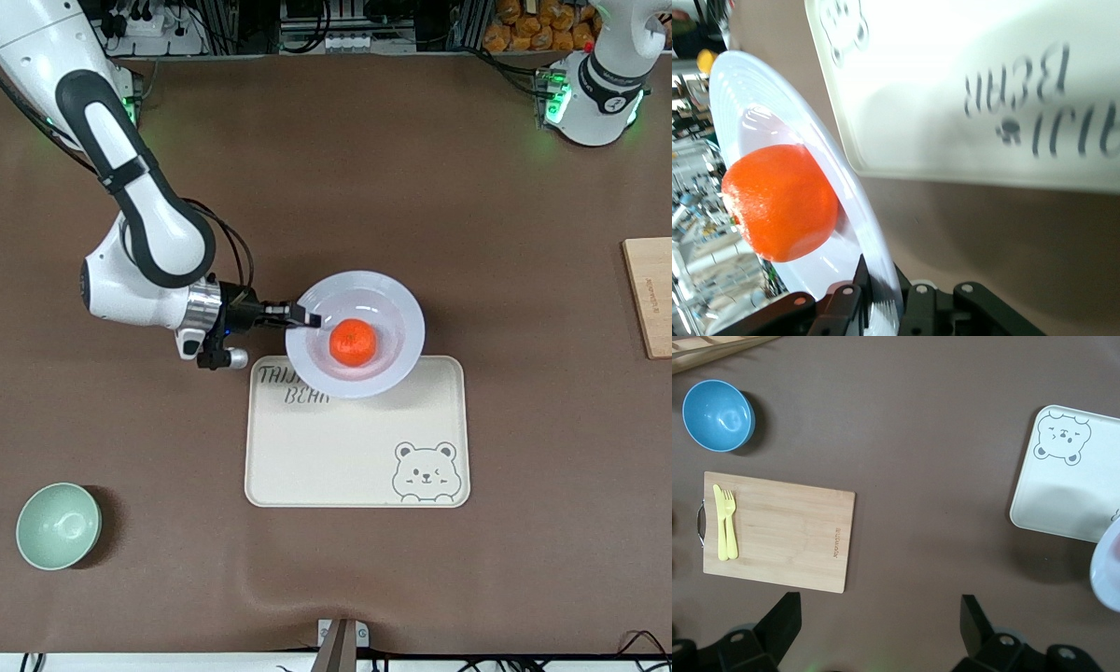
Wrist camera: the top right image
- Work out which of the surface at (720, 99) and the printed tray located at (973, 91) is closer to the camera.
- The surface at (720, 99)
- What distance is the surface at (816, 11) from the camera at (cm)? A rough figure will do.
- Approx. 37 cm
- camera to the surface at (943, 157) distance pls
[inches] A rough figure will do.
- Approx. 10 in
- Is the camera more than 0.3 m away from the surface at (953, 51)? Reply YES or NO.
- NO
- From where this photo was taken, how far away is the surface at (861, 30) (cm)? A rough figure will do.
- Approx. 30 cm
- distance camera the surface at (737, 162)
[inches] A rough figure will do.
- Approx. 6 in
